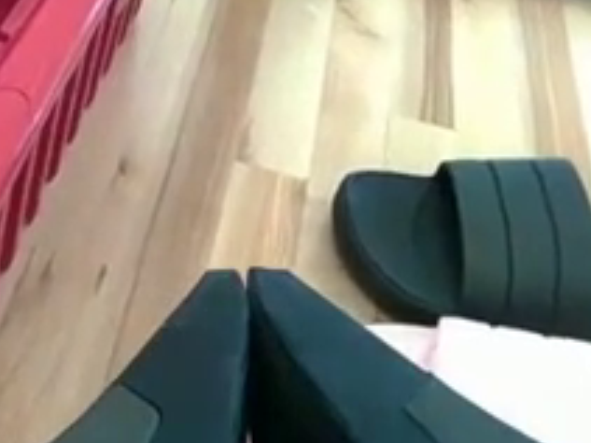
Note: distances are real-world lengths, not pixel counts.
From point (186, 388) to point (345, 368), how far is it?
1.4 centimetres

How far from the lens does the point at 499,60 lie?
2.195ft

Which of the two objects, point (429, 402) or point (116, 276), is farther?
point (116, 276)

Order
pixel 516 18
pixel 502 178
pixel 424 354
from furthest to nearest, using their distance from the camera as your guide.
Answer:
1. pixel 516 18
2. pixel 502 178
3. pixel 424 354

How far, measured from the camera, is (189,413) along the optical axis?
0.069 m

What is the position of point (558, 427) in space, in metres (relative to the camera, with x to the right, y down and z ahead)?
(0.105, 0.083, 0.394)

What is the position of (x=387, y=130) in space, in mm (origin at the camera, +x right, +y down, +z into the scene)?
(56, -58, 582)

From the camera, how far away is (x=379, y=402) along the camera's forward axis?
2.87 inches

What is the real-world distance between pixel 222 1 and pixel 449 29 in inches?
6.71

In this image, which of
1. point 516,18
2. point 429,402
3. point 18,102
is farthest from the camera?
point 516,18

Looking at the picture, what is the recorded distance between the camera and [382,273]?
1.548 ft

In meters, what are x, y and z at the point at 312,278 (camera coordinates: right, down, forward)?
(0.007, 0.029, 0.484)

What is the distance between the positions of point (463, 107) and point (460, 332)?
0.759 feet

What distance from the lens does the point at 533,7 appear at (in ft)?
2.395

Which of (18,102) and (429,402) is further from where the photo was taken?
(18,102)

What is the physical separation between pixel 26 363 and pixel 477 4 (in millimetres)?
466

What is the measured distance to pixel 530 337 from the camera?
0.431 meters

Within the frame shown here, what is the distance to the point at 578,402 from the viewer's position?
40.6cm

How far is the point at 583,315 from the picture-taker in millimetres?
465

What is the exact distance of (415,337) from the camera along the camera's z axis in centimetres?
43.9

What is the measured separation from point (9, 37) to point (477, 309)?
0.945 feet

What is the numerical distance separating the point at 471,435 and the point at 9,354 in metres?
0.365

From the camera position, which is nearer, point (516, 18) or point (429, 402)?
point (429, 402)
